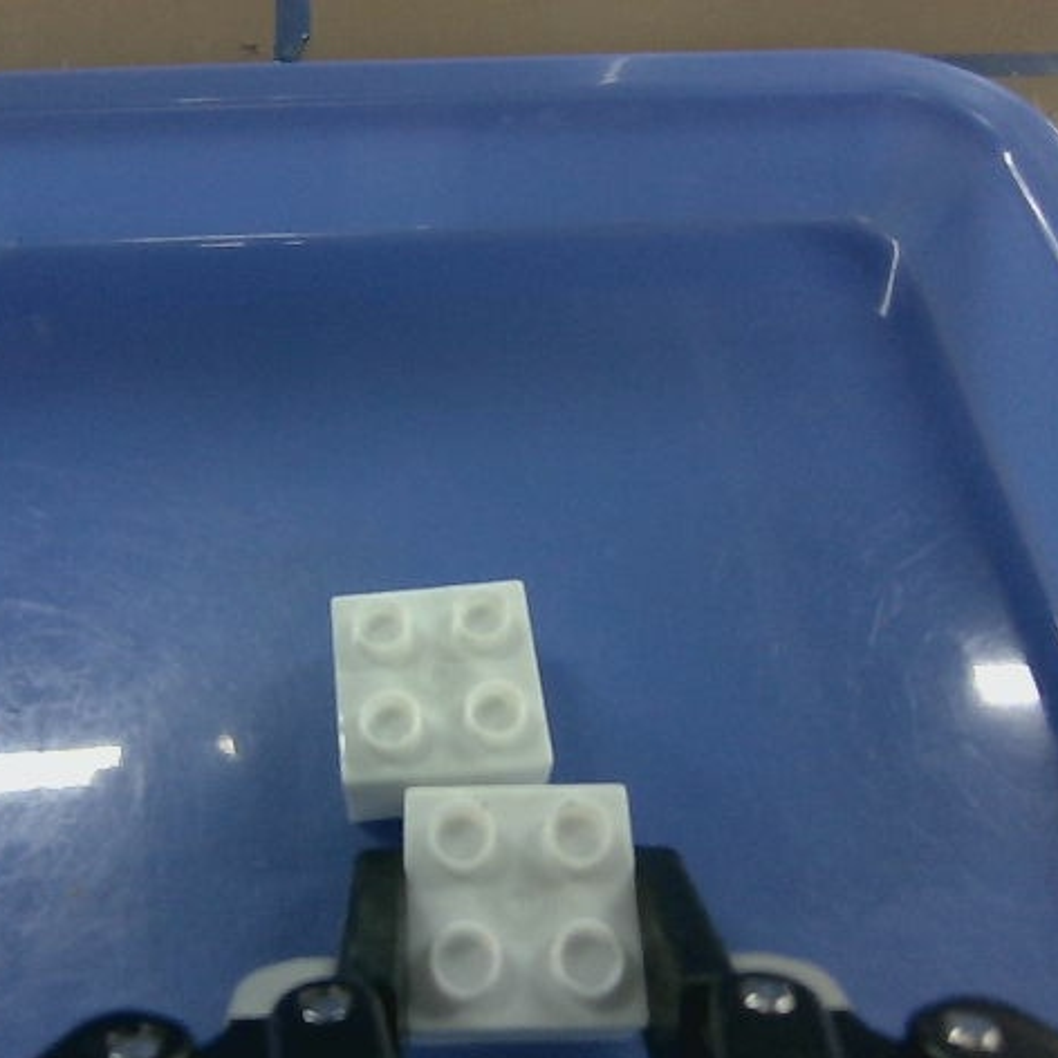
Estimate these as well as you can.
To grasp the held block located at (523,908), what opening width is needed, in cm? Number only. 3.1
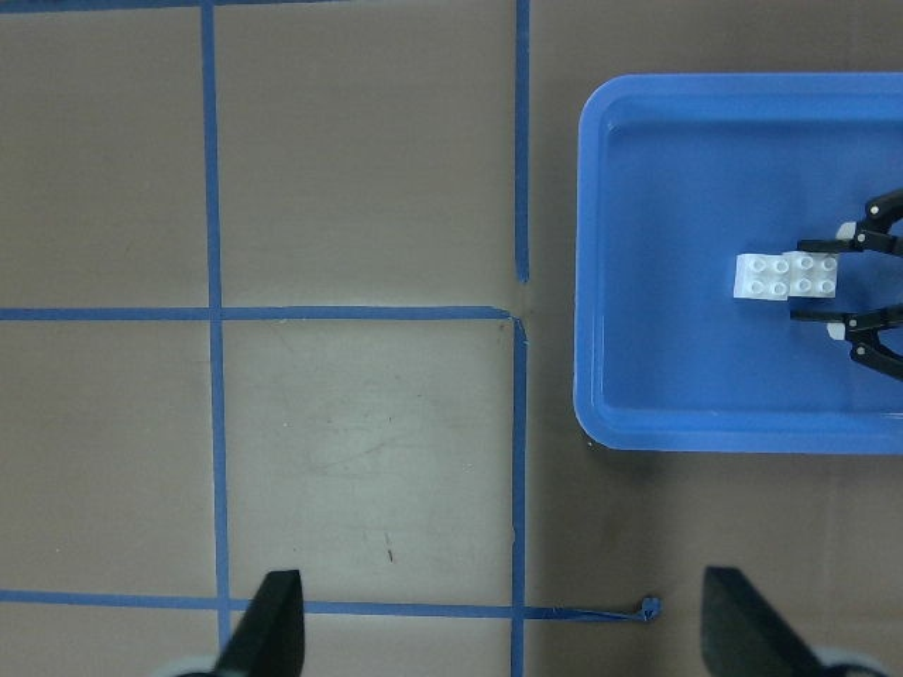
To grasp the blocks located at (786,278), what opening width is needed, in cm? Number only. 3.3
